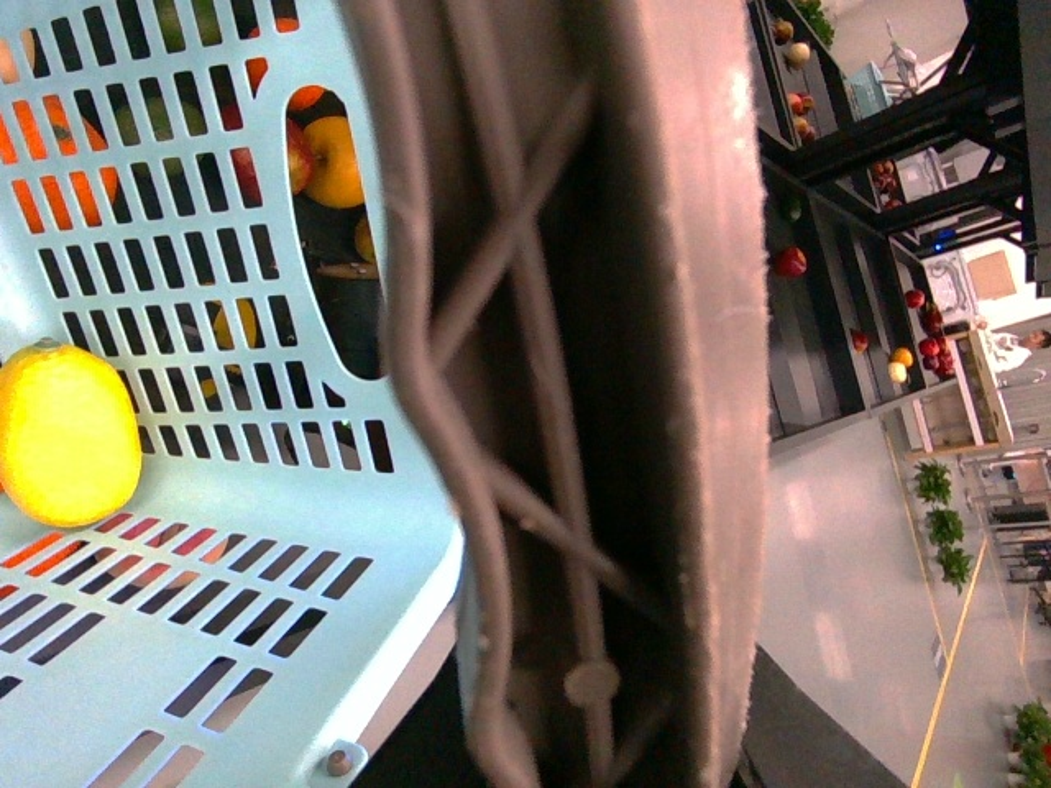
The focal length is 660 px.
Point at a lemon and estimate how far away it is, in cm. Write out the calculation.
Location: (71, 452)
Edges: (70, 347), (70, 526)
Apparent span = 526 − 347 = 179 px
Physical span ≈ 7.6 cm
Distance from the camera = focal length × physical span / apparent span = 660 × 7.6 / 179 = 28.0 cm
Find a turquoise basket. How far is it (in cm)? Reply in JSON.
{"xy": [206, 639], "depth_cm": 22.5}
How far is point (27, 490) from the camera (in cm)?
25.9
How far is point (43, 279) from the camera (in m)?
0.29
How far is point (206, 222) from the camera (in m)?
0.25
